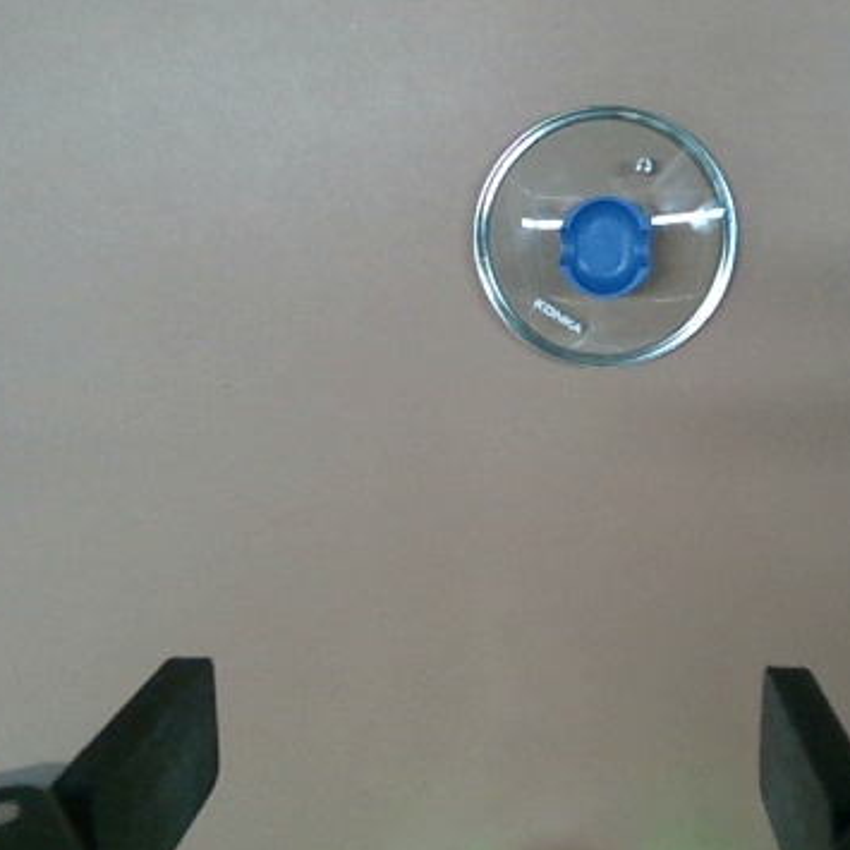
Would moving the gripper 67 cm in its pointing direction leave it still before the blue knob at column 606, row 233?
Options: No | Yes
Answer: No
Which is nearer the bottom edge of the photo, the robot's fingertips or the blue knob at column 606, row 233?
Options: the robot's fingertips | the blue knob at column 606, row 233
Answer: the robot's fingertips
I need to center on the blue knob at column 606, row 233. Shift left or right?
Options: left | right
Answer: right
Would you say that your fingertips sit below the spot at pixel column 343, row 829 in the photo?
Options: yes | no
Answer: no
